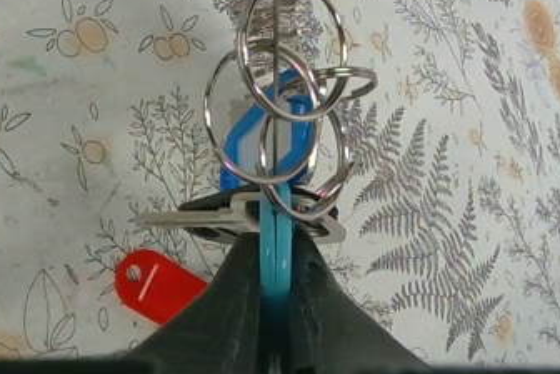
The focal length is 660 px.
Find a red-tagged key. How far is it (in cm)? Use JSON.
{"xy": [157, 288], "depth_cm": 23.0}
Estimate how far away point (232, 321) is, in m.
0.093
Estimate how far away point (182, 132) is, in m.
0.252
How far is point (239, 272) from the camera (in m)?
0.116
